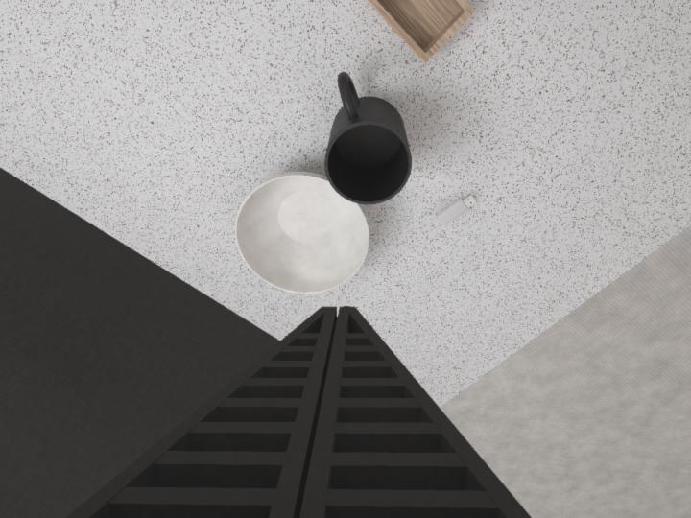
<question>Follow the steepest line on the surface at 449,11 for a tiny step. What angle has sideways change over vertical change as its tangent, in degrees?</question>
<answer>89</answer>
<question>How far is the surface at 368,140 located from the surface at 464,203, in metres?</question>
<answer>0.134</answer>
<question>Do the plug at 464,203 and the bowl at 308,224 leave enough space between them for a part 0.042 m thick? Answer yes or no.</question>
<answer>Yes</answer>
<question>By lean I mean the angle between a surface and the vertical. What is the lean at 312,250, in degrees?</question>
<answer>59</answer>
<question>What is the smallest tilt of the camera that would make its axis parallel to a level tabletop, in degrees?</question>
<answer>59</answer>
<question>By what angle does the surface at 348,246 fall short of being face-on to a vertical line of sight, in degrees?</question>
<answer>44</answer>
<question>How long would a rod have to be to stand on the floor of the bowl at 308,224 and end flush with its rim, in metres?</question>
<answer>0.050</answer>
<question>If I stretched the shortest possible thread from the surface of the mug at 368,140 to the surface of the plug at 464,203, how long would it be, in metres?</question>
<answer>0.084</answer>
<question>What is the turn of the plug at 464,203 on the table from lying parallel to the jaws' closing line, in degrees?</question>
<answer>37</answer>
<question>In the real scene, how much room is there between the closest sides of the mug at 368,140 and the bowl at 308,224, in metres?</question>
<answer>0.010</answer>
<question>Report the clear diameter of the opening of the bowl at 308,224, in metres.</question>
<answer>0.146</answer>
